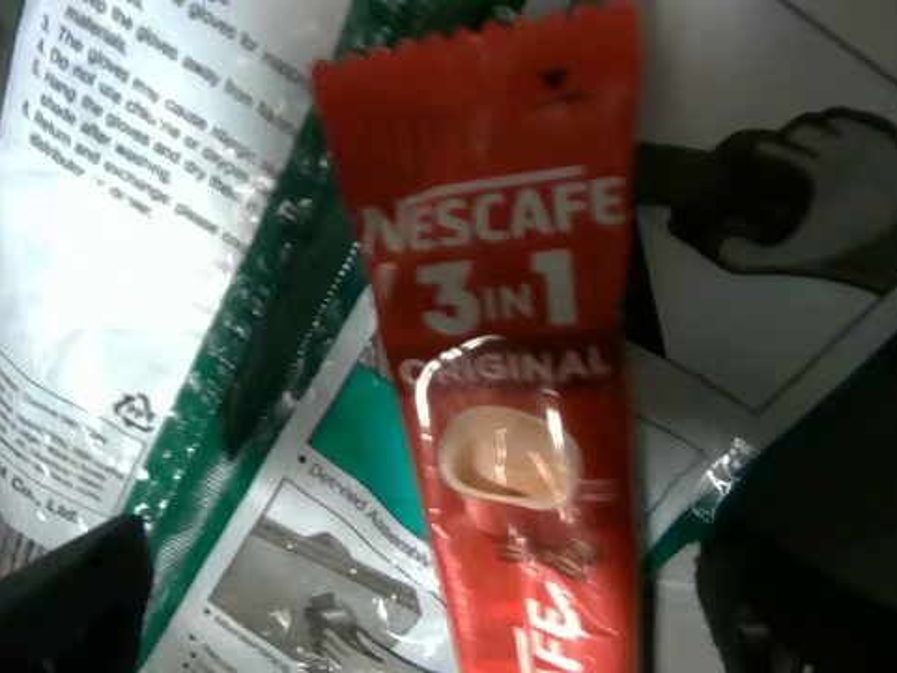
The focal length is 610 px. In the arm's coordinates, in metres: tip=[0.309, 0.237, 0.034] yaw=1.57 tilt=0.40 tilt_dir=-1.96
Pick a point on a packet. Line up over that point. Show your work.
Packet: pixel (477, 120)
Going straight down, the gripper lands at: (424, 536)
Offset right in the image ≈ 0.008 m
Offset up in the image ≈ 0.064 m
Image right, in the arm's axes = (cos(yaw), sin(yaw)) = (cos(1.57), sin(1.57)) = (0.001, 1.000)
Image up, in the arm's axes = (-sin(yaw), cos(yaw)) = (-1.000, 0.001)
Move = offset right × image right + offset up × image up = 0.008 × (0.001, 1.000) + 0.064 × (-1.000, 0.001) = (-0.064, 0.008) m
Goal = tip + move = (0.309, 0.237) + (-0.064, 0.008) = (0.245, 0.245) m
Length of the move = √((-0.064)² + 0.008²) = 0.064 m
Lined up before moving (within 0.02 m)? 0.064 ≥ 0.02, so no
